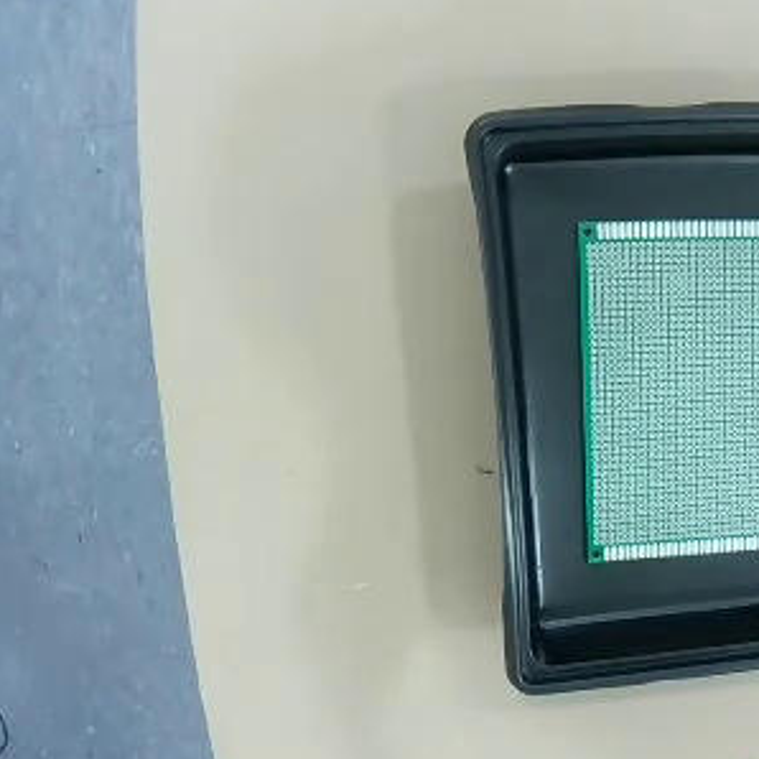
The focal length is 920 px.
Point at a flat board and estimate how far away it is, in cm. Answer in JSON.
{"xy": [694, 390], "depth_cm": 31.2}
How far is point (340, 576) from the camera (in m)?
0.330
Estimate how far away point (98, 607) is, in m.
1.277
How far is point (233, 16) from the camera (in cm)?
26.8
